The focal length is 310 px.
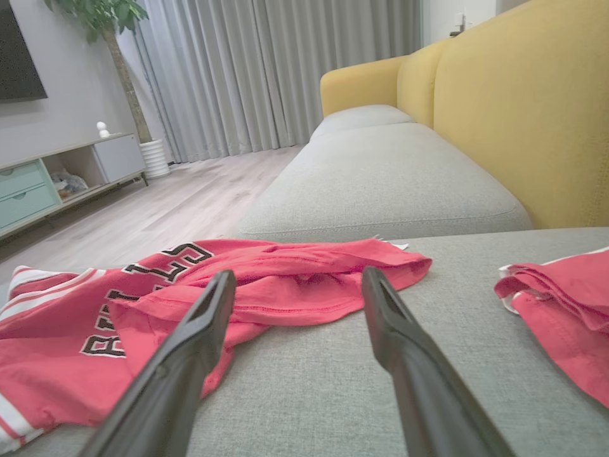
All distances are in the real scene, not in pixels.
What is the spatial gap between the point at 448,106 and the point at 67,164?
2685 mm

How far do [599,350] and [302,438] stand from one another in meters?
0.18

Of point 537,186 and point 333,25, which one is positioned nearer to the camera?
point 537,186

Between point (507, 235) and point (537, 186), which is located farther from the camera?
point (537, 186)

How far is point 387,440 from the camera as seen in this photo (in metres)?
0.17

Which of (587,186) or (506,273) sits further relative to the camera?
(587,186)

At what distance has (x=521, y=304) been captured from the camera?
0.715 feet

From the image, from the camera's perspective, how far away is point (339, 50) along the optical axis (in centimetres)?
319.2

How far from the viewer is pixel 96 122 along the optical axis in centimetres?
279.2

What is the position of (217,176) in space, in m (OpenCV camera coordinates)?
(-0.766, -0.449, 2.763)

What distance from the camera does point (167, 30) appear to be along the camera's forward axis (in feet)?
10.86

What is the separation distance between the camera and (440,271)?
309mm

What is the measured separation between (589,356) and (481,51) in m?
0.92

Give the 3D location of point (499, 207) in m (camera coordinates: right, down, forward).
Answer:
(0.334, -0.035, 0.546)

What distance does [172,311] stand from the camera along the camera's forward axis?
24.9 cm

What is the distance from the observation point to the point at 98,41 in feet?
9.54

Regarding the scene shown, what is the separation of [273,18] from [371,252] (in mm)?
3541
